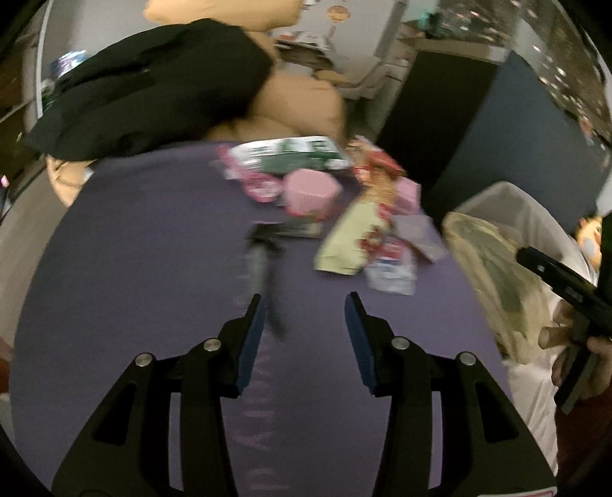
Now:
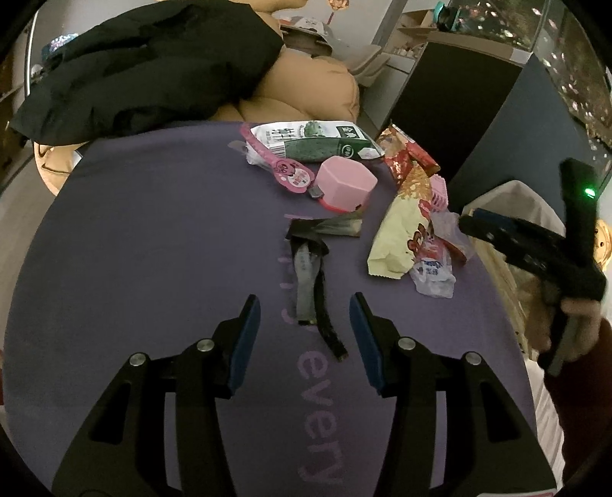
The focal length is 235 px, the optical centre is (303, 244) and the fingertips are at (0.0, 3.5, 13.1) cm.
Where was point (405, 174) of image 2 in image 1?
[369, 181]
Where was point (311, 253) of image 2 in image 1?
[269, 253]
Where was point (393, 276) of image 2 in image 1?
[344, 272]
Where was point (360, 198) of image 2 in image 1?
[320, 204]
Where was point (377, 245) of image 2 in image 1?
[328, 244]
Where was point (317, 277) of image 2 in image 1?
[272, 273]
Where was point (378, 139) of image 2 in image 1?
[348, 150]
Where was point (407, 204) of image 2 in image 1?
[363, 207]
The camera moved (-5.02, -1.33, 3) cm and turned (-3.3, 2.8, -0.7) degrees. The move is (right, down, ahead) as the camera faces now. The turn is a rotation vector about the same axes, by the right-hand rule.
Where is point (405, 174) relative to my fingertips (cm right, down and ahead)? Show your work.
Same point in image 1: (369, 181)
Lens distortion: too large to triangulate
Depth ≈ 26.8 cm
Right of the camera ≈ 12.9 cm
Down from the camera ≈ -8.8 cm
From the fingertips = (right, down, depth) - fingertips = (12.9, -8.8, 26.8) - (0.0, 3.5, 13.1) = (12.9, -12.3, 13.7) cm
If I closed now, would that point be between the fingertips? no
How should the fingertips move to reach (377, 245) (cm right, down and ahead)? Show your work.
Same point in image 1: (328, 244)
Lens distortion: small
With the camera's turn undone = (328, 244) rotated by (3.3, -2.8, 0.7) degrees = (317, 231)
Parallax in x = 317 - 377 = -60 px
Pixels from centre = 317 - 303 = 14 px
Depth = (focal length × move right - pixels from centre × move ahead) / parallax = (235 × (-5.02) - 14 × 3) / (-60) = (-1179.7 - 42) / (-60) = -1221.7 / (-60) = 20.4 cm
Right of the camera ≈ 6.6 cm
Down from the camera ≈ 0.1 cm
From the fingertips = (right, down, depth) - fingertips = (6.6, 0.1, 20.4) - (0.0, 3.5, 13.1) = (6.6, -3.4, 7.3) cm
If I closed now, would that point be between the fingertips? no
